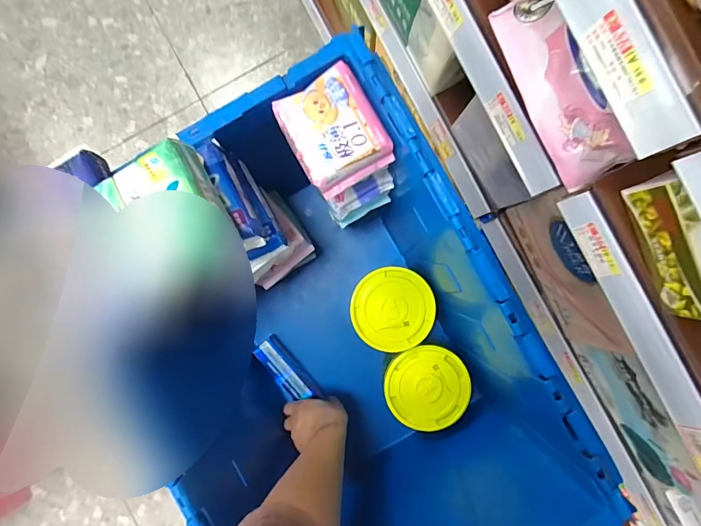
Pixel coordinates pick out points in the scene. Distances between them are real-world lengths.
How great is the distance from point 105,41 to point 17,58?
0.299 metres

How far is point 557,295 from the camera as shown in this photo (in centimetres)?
67.7

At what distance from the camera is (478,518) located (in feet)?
1.671

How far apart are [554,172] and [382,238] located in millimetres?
353

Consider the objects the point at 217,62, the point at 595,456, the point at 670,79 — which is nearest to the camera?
the point at 670,79

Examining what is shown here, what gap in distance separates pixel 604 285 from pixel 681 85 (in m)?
0.242

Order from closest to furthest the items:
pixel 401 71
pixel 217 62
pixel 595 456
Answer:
1. pixel 595 456
2. pixel 401 71
3. pixel 217 62

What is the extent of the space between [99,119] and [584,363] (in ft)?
4.932

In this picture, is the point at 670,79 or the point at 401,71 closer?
the point at 670,79

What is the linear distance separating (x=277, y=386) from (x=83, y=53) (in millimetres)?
1287

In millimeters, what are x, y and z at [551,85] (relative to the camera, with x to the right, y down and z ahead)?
(210, -185, 421)

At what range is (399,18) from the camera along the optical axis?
2.235 ft

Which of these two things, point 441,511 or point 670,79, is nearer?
point 670,79

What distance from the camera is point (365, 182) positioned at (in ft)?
1.708

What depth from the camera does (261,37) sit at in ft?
4.178

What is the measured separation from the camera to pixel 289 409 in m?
0.686

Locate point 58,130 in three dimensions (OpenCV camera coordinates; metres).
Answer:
(-0.952, -0.434, 1.318)

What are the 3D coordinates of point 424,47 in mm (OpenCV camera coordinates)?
(120, -346, 647)

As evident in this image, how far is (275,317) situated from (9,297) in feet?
4.425

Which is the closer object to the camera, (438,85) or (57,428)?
(438,85)

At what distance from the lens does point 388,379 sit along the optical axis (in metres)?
0.669

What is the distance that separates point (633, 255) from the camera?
431mm

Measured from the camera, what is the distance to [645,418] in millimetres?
621
